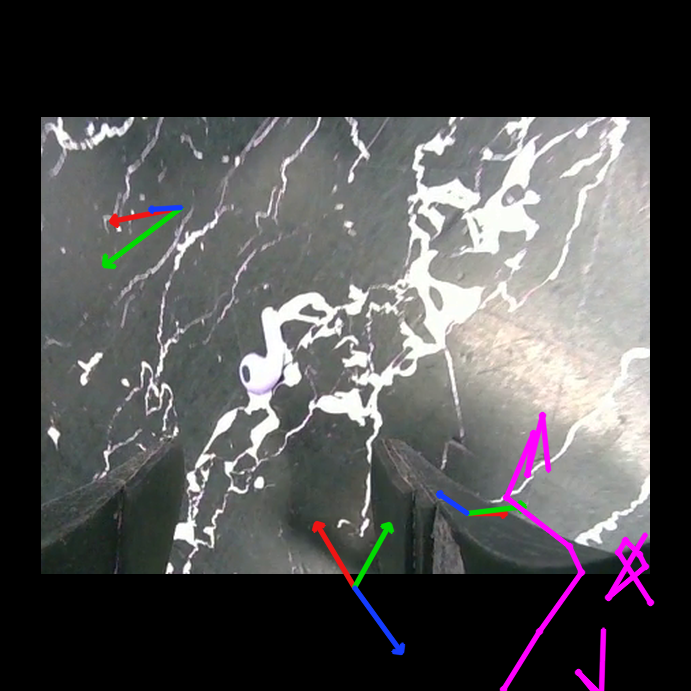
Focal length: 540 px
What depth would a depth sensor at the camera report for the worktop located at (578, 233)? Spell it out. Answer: One hundred eighty-seven millimetres.
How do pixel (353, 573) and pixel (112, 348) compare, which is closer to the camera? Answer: Pixel (353, 573).
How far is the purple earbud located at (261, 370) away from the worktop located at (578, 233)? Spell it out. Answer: One hundred twenty millimetres.
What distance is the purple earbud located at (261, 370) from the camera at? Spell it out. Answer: Two hundred six millimetres.
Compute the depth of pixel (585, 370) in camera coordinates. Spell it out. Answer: One hundred eighty-one millimetres.
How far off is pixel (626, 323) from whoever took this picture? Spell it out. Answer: One hundred eighty millimetres.
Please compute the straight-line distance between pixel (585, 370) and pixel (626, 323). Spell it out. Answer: Nineteen millimetres.
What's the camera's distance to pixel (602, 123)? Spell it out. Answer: One hundred eighty-nine millimetres.
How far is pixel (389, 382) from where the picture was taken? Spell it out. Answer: One hundred ninety-five millimetres.
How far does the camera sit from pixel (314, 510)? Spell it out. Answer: One hundred ninety-six millimetres.
